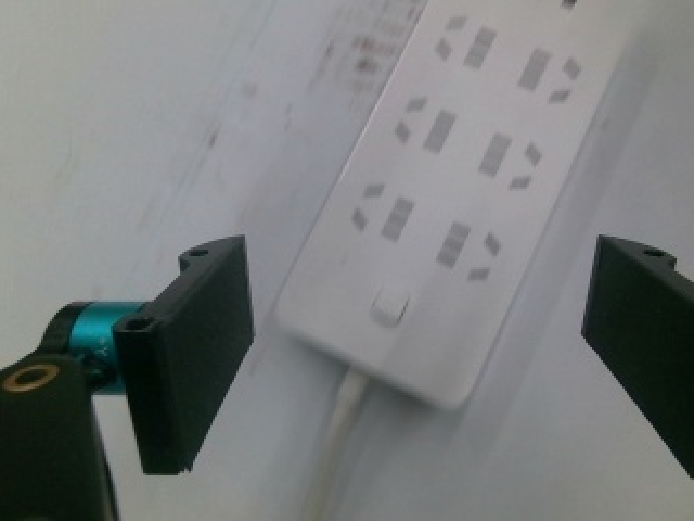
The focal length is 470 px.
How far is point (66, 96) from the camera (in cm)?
24.7
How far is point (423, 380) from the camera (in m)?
0.18
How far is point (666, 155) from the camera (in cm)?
22.1
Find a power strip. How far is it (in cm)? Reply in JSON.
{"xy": [460, 163], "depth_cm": 19.7}
